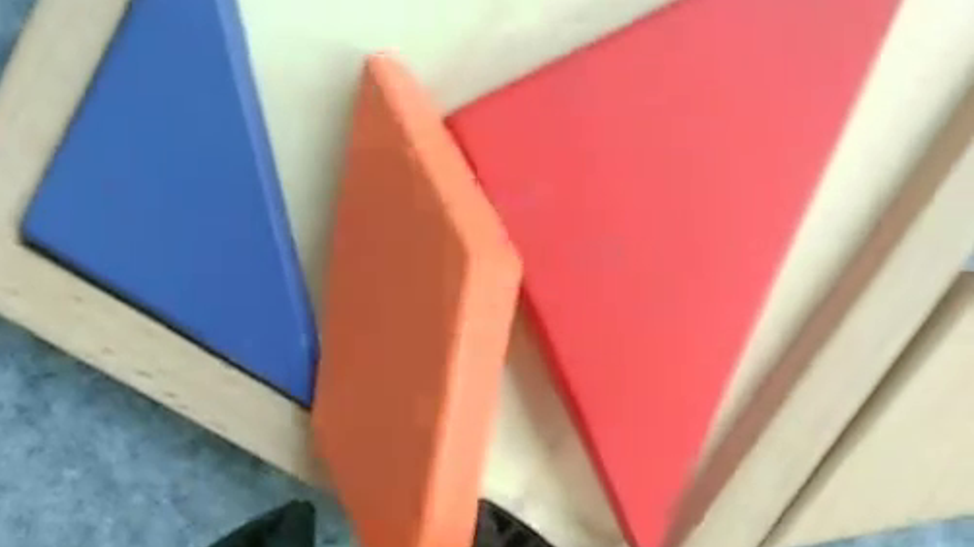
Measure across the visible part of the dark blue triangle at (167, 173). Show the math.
Physical span ≈ 3.2 cm
Edge pixels: (29, 207), (271, 148)
Span in pixels = √((271 − 29)² + (207 − 148)²) = 249 px
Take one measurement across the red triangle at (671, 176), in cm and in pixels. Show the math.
Physical span ≈ 4.4 cm
Edge pixels: (486, 96), (796, 230)
Span in pixels = √((796 − 486)² + (230 − 96)²) = 338 px
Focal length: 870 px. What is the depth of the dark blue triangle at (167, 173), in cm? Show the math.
Distance from the camera = focal length × physical span ÷ span in pixels = 870 × 3.2 ÷ 249 = 11.2 cm
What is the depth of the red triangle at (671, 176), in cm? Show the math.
Distance from the camera = focal length × physical span ÷ span in pixels = 870 × 4.4 ÷ 338 = 11.3 cm
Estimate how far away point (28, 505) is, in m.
0.13
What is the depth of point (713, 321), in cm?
11.6
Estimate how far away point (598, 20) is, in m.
0.12
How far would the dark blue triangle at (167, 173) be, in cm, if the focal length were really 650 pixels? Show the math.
Distance from the camera = focal length × physical span ÷ span in pixels = 650 × 3.2 ÷ 249 = 8.4 cm
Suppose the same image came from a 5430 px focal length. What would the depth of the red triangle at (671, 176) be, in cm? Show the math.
Distance from the camera = focal length × physical span ÷ span in pixels = 5430 × 4.4 ÷ 338 = 70.7 cm
